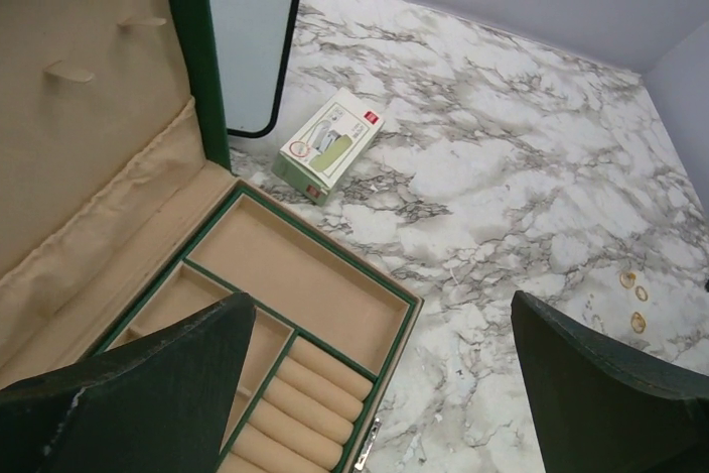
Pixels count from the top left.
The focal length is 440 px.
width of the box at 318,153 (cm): 5
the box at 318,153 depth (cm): 38
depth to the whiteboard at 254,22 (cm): 32
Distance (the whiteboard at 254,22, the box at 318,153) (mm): 110
